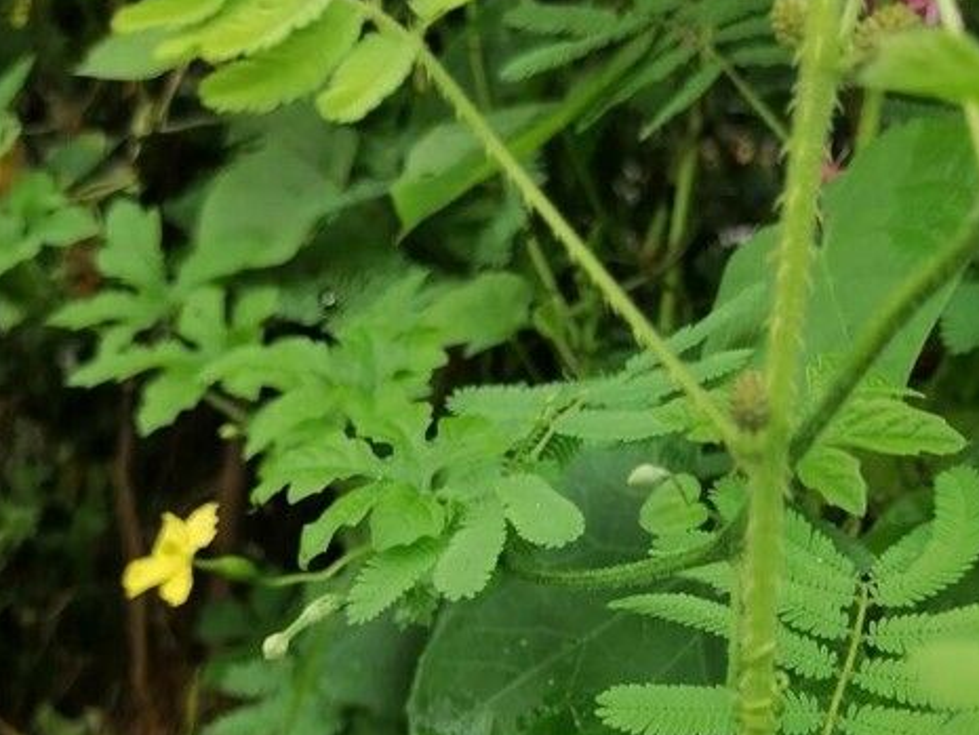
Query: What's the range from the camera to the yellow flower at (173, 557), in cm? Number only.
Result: 69.8
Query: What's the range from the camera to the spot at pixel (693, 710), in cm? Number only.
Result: 51.0
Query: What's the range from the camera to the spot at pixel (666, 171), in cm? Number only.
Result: 79.6
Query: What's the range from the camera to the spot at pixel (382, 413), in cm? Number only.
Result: 58.6
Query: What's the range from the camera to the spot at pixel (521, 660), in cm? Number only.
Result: 62.9
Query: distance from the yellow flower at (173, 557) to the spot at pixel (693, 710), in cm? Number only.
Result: 24.2
